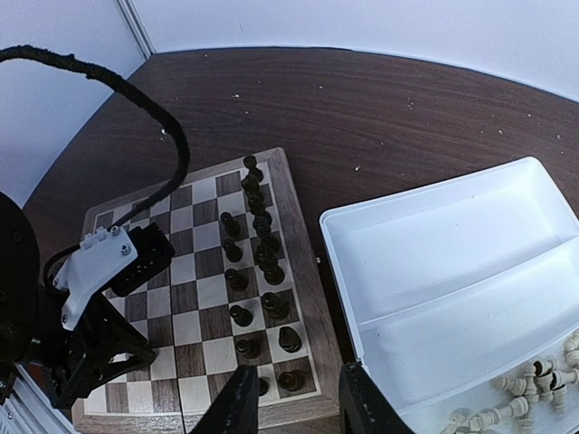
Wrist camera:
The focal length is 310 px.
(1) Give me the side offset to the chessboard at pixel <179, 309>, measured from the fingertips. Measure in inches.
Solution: left by 4.3in
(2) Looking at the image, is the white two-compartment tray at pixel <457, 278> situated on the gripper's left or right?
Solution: right
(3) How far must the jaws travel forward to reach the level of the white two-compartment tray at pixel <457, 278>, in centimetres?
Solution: 15.4cm
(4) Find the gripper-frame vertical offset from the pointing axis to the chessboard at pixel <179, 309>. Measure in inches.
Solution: down by 4.0in
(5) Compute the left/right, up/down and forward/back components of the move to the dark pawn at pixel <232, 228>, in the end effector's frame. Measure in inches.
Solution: left by 2.5in / down by 1.8in / forward by 8.0in
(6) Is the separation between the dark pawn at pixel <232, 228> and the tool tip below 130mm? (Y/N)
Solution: N
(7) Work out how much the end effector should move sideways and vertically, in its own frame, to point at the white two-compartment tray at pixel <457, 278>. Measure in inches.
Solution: right by 6.1in / down by 2.9in
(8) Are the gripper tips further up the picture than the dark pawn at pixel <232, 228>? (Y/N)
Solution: N
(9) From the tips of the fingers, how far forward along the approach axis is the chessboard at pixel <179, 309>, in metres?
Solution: 0.146m
